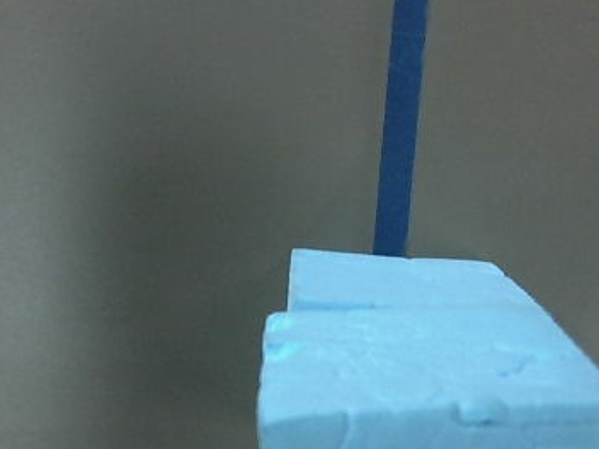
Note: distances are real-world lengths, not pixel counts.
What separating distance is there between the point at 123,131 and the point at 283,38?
54 mm

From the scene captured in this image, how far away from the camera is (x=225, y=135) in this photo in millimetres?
235

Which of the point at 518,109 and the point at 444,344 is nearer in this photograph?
the point at 444,344

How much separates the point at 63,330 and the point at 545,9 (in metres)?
0.173

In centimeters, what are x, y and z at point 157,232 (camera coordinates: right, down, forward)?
(-4.2, 0.2, 24.3)

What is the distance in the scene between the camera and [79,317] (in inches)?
9.86

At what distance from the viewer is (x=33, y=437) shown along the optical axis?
0.854 ft

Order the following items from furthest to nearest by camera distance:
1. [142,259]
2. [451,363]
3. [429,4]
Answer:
[142,259] > [429,4] > [451,363]

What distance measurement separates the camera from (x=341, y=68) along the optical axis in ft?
0.753

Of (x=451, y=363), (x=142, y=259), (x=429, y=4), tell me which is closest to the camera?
(x=451, y=363)

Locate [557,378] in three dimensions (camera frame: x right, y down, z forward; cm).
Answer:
(4.4, 2.6, 13.4)

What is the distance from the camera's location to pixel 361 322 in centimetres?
16.0

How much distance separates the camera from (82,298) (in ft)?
0.816

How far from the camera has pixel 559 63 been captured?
22.7 centimetres

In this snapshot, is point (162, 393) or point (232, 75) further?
point (162, 393)

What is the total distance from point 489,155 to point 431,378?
11.4 centimetres

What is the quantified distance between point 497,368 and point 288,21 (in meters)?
0.127

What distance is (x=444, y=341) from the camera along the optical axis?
15.0 cm

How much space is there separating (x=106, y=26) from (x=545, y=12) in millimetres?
125

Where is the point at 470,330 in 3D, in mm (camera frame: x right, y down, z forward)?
(33, 21, 154)

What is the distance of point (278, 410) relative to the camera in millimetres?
127

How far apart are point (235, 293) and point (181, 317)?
19 mm

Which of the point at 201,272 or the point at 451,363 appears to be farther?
the point at 201,272
